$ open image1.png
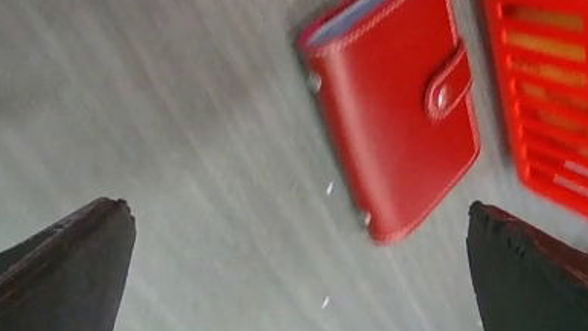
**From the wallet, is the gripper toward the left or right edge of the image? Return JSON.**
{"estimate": "left"}

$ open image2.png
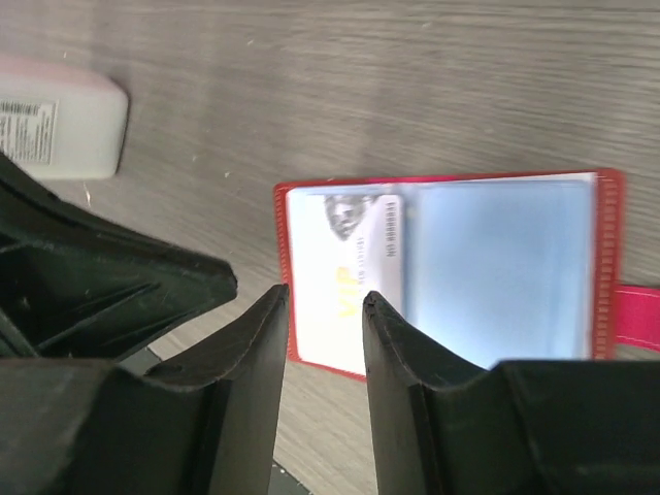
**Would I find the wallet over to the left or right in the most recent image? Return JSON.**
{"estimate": "right"}

